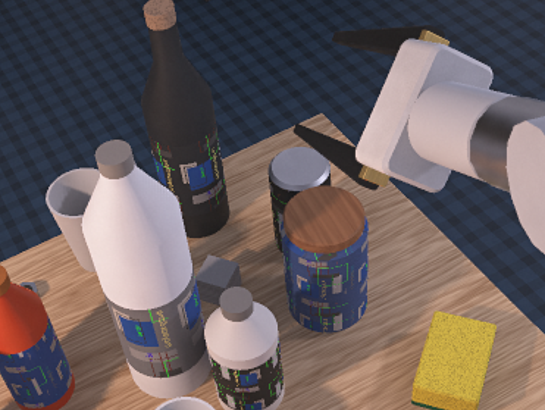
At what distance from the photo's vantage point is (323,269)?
88.5 cm

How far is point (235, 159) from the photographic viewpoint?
1.160 meters

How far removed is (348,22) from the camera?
251.6 cm

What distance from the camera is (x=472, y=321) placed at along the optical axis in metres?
0.926

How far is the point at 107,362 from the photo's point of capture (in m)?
0.961

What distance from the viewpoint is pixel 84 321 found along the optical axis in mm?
1001
